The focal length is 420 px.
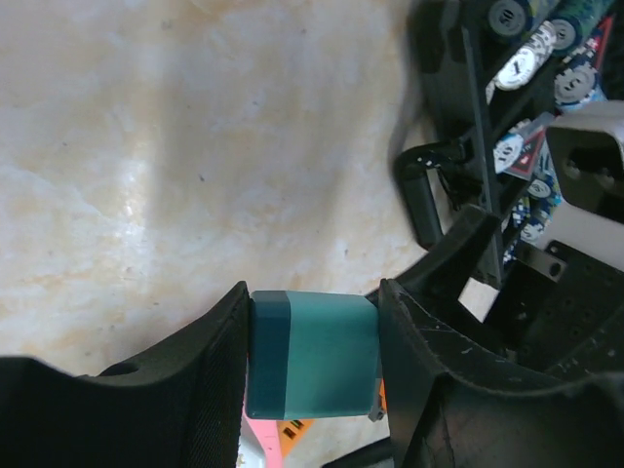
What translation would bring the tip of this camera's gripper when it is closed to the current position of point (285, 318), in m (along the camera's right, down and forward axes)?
(-0.011, 0.008, -0.012)

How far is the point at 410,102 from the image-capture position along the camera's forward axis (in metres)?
0.351

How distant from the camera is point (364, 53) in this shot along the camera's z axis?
299 millimetres

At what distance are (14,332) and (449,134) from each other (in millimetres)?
318

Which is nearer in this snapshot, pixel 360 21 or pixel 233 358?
pixel 233 358

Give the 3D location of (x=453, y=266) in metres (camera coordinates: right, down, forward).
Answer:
(0.071, 0.016, 0.209)

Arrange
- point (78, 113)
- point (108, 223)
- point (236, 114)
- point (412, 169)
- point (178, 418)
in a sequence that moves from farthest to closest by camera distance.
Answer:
point (412, 169), point (236, 114), point (108, 223), point (78, 113), point (178, 418)

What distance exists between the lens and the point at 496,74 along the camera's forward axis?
0.314m

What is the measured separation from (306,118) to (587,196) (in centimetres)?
17.6

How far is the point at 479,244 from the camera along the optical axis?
0.209 metres

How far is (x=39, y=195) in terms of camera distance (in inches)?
8.03

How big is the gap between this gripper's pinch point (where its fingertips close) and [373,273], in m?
0.265

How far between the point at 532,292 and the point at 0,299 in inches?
10.10

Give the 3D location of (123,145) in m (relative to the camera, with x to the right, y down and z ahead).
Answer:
(-0.098, -0.046, 0.220)

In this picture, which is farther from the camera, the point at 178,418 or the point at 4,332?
the point at 4,332

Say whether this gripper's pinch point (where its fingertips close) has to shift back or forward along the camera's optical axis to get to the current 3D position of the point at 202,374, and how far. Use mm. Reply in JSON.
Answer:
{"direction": "back", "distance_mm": 72}

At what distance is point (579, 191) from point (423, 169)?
0.173 meters

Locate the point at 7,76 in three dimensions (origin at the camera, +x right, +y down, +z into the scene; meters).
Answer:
(-0.130, -0.067, 0.180)

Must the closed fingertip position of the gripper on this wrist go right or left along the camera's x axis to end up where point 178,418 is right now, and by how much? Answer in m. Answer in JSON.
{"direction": "left", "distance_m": 0.022}

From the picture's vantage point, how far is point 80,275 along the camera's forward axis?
0.231 meters

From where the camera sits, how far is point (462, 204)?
383 mm

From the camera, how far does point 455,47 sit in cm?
28.2

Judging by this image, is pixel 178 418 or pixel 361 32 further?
pixel 361 32

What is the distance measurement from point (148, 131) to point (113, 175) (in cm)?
3.0

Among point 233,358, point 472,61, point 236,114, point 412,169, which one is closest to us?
point 233,358

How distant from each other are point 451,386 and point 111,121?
208 millimetres

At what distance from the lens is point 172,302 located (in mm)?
274
